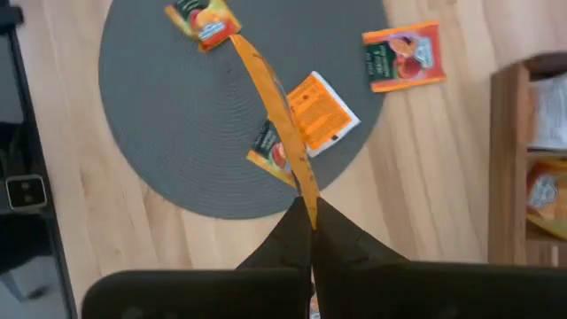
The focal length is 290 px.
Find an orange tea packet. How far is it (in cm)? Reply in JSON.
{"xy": [404, 66], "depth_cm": 30.5}
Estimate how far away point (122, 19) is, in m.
0.377
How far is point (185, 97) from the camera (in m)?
0.361
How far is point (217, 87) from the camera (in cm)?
35.2
